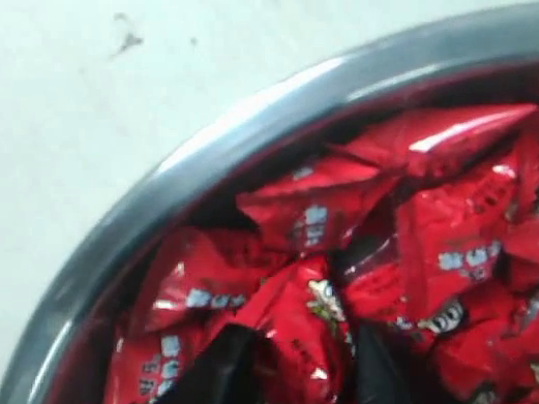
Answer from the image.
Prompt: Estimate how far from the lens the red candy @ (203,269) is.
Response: 10.4cm

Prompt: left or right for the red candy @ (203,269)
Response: left

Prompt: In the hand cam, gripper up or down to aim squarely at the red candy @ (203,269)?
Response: up

